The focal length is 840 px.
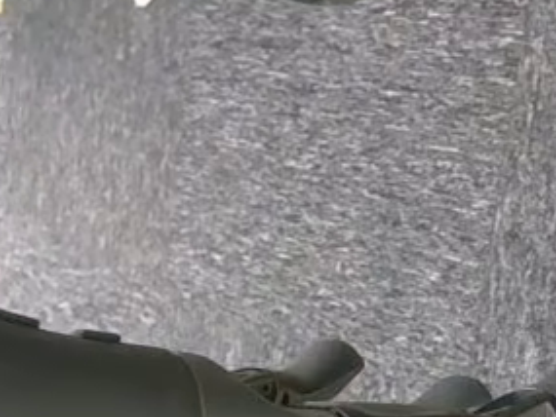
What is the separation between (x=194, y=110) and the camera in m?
1.061

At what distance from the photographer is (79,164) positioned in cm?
126.3

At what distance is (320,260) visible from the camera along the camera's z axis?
89.1 cm

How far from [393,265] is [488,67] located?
0.210 meters

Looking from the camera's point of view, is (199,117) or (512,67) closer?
(512,67)

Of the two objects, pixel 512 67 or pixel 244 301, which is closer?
pixel 512 67

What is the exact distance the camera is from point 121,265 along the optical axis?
3.863ft

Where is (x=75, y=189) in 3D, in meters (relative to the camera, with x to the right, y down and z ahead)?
(-0.277, -0.021, 1.270)

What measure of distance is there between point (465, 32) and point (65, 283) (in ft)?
2.502

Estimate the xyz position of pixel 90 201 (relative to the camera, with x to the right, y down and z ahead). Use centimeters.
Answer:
(-25.0, -0.5, 123.9)

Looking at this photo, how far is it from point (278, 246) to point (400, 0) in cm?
29.5

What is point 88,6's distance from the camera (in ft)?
4.091

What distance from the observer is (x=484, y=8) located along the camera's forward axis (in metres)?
0.738

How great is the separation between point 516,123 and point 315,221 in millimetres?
264

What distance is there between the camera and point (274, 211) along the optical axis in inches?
37.36

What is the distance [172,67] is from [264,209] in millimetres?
244

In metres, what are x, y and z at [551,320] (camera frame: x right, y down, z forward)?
(0.229, 0.093, 0.676)

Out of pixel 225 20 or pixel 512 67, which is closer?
pixel 512 67

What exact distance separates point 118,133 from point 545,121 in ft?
2.156

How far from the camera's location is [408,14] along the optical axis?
0.807 metres

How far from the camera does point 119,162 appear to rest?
3.876 ft
